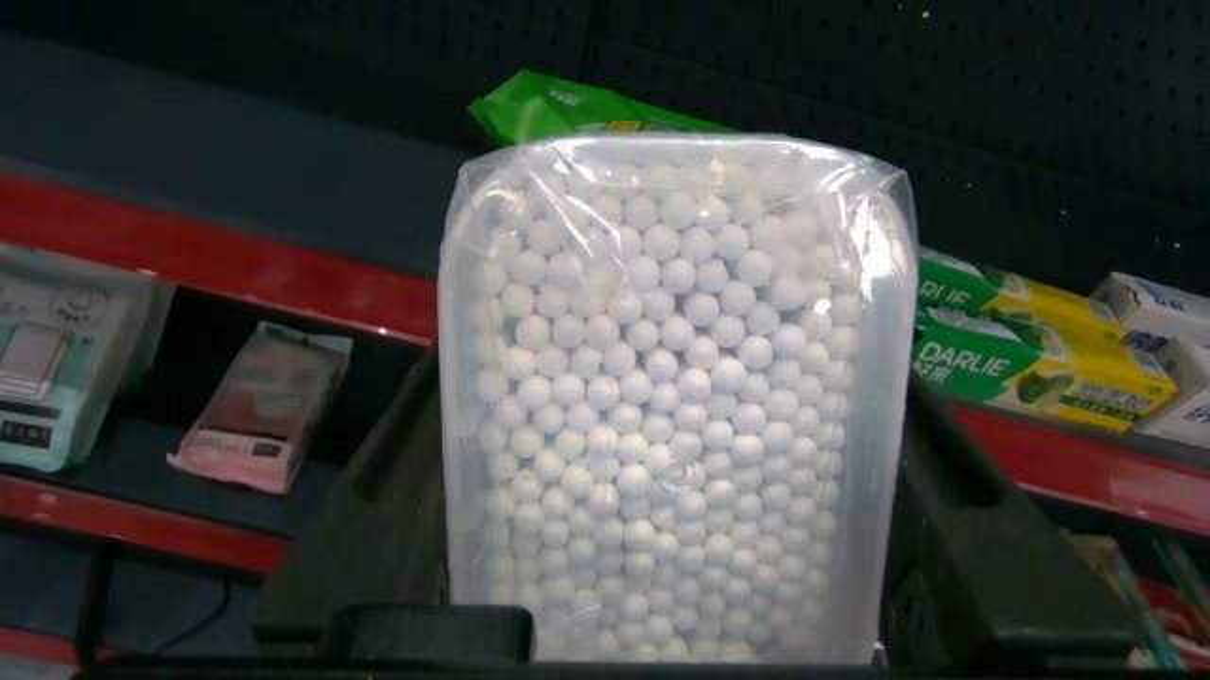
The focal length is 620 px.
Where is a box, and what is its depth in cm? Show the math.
Position in the image: (1014, 365)
Endpoints: (1033, 411), (1050, 328)
Apparent size = √((1050 - 1033)² + (411 - 328)²) = 85 px
True size ≈ 5.3 cm
Distance from the camera = focal length · true size / apparent size = 620 · 5.3 / 85 = 38.7 cm
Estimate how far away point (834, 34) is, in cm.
53.6
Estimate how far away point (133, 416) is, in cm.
70.5
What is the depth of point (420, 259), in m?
0.357
